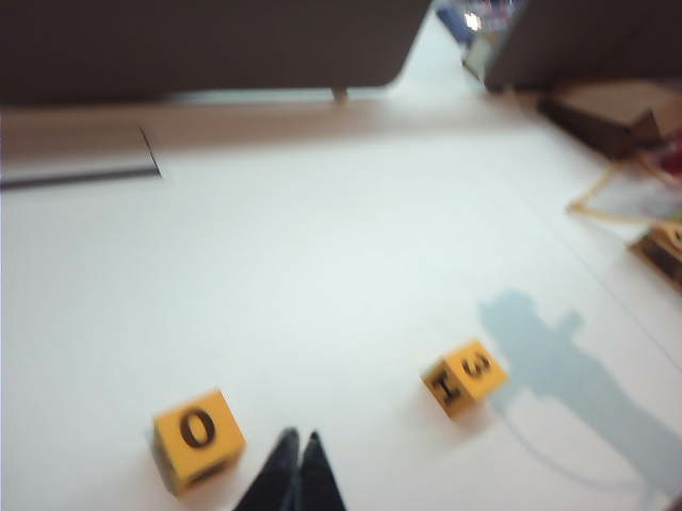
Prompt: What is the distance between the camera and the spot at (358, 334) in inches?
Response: 20 inches

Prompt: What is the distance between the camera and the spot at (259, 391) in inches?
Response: 17 inches

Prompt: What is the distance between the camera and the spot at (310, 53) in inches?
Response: 27 inches

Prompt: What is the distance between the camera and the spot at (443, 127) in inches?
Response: 33 inches

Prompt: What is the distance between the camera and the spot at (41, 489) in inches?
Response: 14 inches

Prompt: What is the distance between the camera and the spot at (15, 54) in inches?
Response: 21 inches

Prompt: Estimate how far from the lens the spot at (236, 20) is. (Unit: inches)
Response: 24 inches

